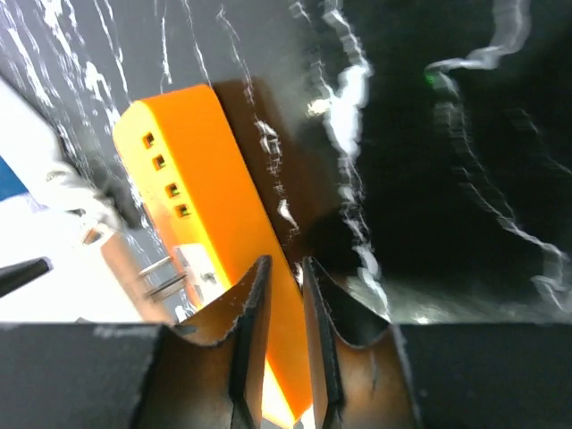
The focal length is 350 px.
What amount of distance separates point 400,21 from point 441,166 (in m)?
0.039

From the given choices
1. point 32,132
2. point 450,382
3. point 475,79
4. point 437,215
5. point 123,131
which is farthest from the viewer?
point 32,132

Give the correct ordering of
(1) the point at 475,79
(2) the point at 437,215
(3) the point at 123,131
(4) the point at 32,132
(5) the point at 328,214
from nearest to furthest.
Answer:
1. (1) the point at 475,79
2. (2) the point at 437,215
3. (5) the point at 328,214
4. (3) the point at 123,131
5. (4) the point at 32,132

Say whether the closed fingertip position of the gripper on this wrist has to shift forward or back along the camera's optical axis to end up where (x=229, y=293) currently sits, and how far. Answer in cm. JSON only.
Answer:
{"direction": "back", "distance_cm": 4.8}

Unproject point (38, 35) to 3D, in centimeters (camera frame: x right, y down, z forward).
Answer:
(-18.4, -13.5, 25.5)

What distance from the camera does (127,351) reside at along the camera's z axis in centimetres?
3.3

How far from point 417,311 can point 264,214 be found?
0.073 m

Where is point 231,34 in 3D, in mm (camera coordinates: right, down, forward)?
(-21, -68, 128)

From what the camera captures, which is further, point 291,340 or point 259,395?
point 291,340

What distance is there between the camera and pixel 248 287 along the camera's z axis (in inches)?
4.20

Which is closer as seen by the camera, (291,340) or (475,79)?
(475,79)

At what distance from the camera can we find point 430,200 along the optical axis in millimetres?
103

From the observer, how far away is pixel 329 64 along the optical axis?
0.350 feet

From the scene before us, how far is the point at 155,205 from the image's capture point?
16.3 cm

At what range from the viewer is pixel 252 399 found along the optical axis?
0.278 feet

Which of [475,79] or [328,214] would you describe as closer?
[475,79]

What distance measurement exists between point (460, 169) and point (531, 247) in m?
0.027

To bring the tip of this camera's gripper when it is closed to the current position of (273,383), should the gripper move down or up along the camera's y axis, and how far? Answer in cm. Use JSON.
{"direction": "down", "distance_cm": 5.4}

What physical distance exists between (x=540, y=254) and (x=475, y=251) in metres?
0.016

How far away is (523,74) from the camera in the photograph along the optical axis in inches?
2.99

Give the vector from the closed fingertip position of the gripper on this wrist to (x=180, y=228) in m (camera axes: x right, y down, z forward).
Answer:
(-0.046, -0.015, 0.004)

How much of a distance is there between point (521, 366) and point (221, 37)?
0.138 metres

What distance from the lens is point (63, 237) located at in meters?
0.395

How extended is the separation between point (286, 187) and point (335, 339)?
86 millimetres

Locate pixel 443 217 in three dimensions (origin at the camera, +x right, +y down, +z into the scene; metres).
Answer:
(0.045, 0.000, 0.102)

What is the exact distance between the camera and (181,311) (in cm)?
29.2

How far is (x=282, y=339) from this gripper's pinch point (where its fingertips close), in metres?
0.034
